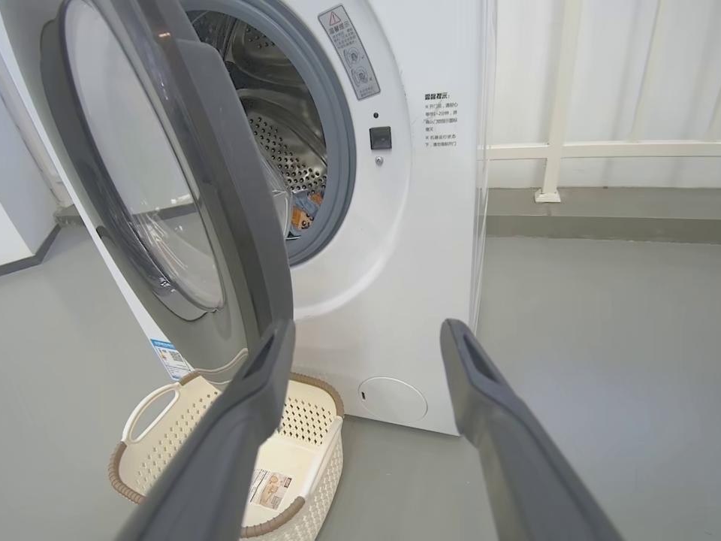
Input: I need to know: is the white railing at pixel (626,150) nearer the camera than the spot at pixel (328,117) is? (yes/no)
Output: no
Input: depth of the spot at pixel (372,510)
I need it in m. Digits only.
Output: 0.49
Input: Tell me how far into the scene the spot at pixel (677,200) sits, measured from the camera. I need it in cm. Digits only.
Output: 103
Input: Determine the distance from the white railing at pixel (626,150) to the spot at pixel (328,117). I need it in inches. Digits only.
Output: 40
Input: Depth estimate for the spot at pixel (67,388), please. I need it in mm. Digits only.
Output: 770
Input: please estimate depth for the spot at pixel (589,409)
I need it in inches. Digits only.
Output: 23
